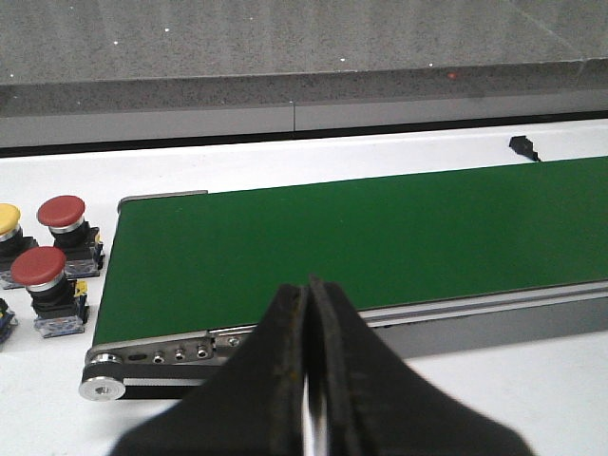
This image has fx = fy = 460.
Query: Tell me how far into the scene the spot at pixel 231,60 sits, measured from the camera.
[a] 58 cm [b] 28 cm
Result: a
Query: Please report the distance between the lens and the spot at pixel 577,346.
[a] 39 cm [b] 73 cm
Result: a
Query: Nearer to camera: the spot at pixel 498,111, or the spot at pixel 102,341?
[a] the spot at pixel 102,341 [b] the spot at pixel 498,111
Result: a
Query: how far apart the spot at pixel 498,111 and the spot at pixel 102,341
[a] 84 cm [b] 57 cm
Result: b
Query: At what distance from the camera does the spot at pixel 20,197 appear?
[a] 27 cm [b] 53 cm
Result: b
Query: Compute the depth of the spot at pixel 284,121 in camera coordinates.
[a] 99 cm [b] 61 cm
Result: b
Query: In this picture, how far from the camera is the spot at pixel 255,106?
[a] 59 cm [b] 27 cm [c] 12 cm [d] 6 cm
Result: a
